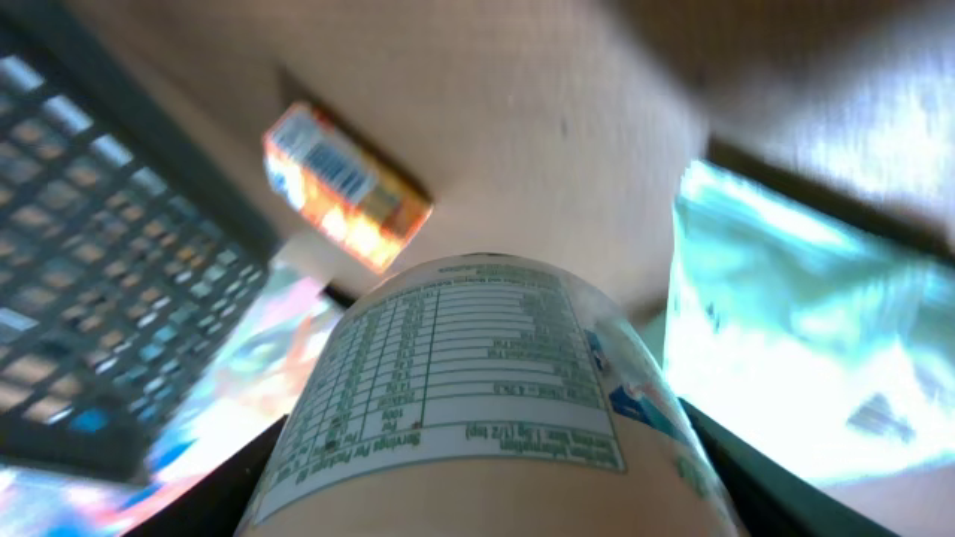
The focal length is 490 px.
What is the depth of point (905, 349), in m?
0.094
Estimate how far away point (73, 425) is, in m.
0.402
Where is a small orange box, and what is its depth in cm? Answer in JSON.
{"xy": [349, 194], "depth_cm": 20.3}
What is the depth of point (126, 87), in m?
0.352
